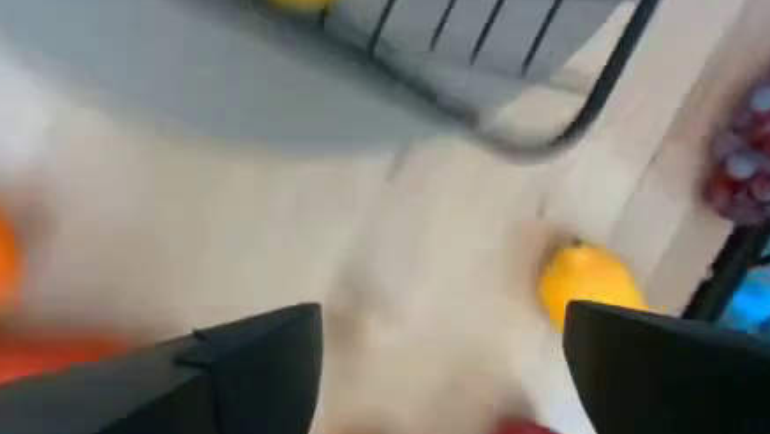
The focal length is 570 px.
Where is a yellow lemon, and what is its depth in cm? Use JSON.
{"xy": [585, 274], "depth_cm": 29.6}
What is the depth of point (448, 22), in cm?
26.3
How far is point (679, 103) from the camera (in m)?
0.323
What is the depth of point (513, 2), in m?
0.269
